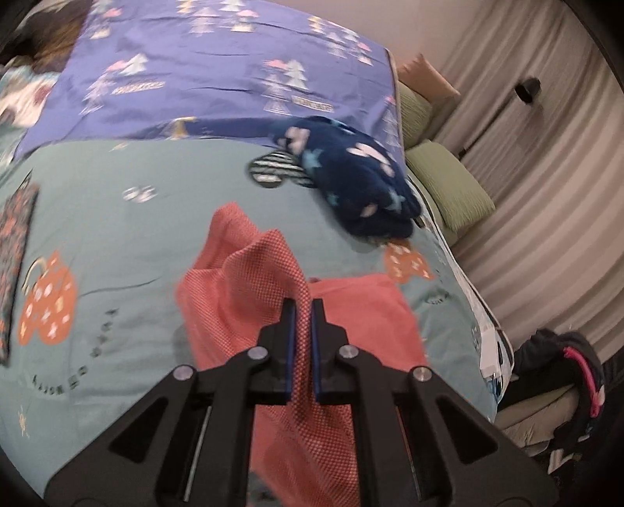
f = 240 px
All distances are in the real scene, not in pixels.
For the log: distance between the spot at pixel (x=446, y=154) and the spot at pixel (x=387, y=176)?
approximately 104.0 cm
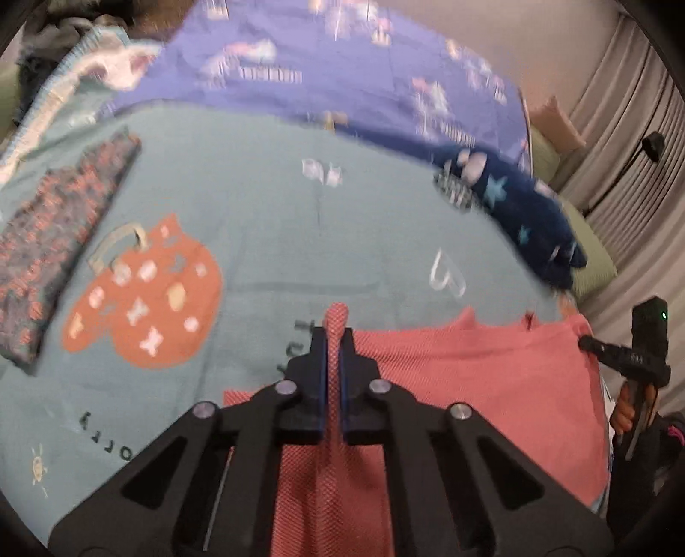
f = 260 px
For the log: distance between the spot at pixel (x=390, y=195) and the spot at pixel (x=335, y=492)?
approximately 26.9 cm
